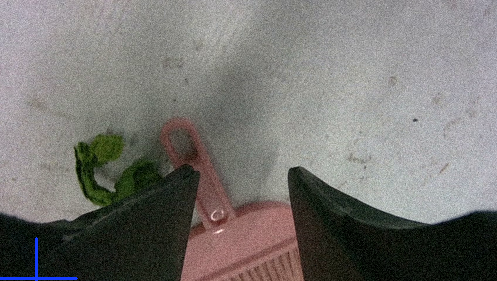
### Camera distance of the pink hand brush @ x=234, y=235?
About 0.193 meters

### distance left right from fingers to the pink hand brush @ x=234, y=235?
0.006 meters to the left

